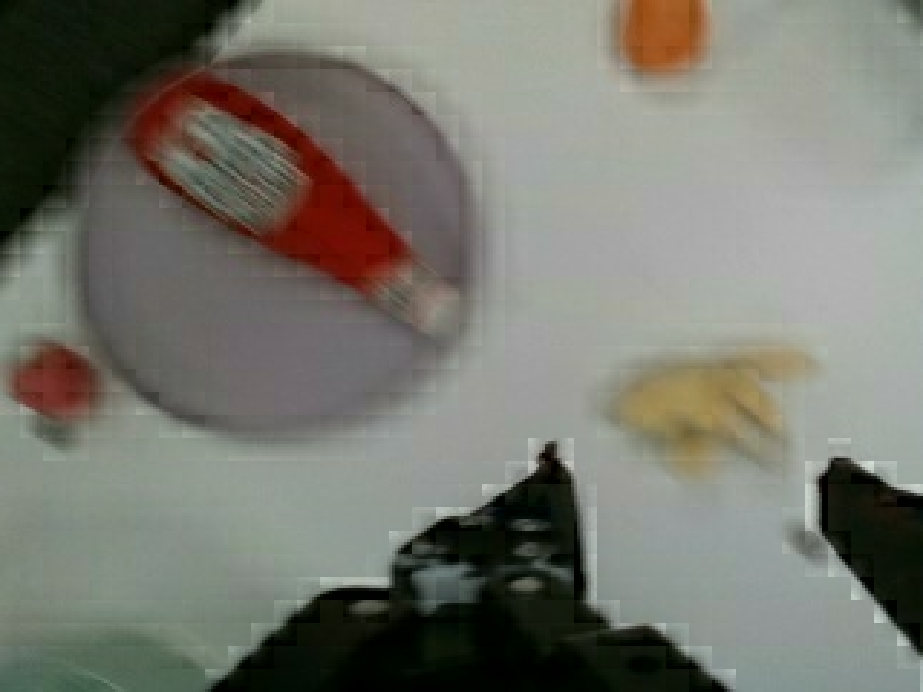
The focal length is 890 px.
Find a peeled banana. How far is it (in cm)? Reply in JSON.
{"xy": [710, 405], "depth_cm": 59.5}
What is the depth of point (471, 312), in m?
0.596
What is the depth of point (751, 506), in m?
0.594
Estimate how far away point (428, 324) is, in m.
0.591
